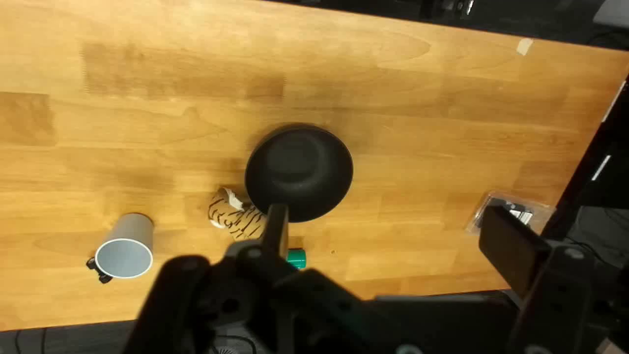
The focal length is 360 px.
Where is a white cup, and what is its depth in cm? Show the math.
Pixel: (127, 250)
Endpoints: (122, 278), (124, 214)
Size in pixels = sqrt((124 - 122)^2 + (278 - 214)^2) = 64 px
Physical size: about 10.1 cm
Distance = focal length * physical size / size in pixels = 360 * 10.1 / 64 = 56.8 cm
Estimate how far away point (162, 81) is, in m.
0.52
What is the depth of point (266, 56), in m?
0.53
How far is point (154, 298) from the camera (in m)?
0.09
